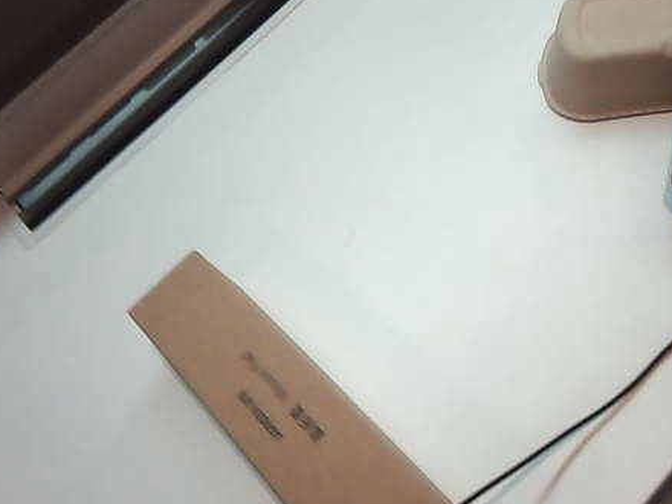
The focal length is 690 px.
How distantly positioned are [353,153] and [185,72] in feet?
0.775

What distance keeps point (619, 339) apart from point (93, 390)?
1.343 feet

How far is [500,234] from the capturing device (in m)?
0.522

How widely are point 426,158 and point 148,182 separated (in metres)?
0.272

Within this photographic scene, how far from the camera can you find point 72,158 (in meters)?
0.735

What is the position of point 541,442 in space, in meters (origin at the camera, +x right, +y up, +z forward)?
(0.133, -0.123, 0.437)

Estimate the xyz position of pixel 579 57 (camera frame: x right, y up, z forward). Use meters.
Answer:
(0.185, 0.148, 0.515)

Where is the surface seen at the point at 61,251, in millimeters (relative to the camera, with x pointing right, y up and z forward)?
(-252, 0, 674)

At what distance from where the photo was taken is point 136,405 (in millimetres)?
561

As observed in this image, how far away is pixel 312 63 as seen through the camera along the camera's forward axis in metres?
0.686

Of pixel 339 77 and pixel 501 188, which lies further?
pixel 339 77

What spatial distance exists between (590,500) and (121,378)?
37.1 centimetres

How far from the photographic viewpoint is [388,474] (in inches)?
15.59

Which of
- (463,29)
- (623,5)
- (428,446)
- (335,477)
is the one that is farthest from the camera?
(463,29)

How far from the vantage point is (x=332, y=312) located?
540 millimetres

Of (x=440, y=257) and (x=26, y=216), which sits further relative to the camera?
(x=26, y=216)

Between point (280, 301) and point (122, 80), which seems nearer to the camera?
point (280, 301)

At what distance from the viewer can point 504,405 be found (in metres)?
0.457

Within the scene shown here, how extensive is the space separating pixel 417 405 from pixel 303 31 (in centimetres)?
41.4

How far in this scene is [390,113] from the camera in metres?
0.619

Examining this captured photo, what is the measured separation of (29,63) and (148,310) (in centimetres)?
36.7

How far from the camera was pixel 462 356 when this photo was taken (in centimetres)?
48.5

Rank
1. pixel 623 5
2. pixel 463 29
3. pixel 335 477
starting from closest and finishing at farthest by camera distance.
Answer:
1. pixel 335 477
2. pixel 623 5
3. pixel 463 29
